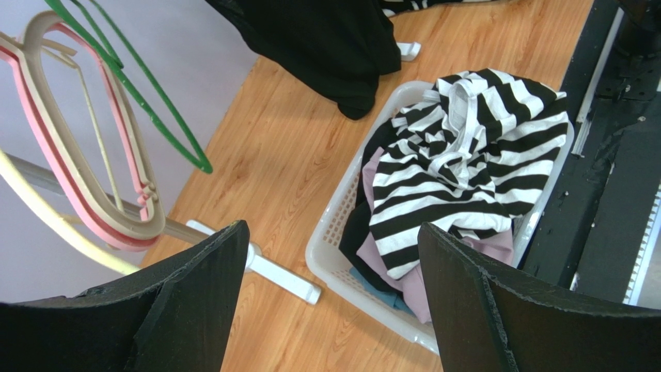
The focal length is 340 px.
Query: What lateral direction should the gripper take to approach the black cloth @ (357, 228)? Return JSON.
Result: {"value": "right"}
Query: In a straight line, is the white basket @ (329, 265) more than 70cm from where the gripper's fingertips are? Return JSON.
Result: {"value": false}
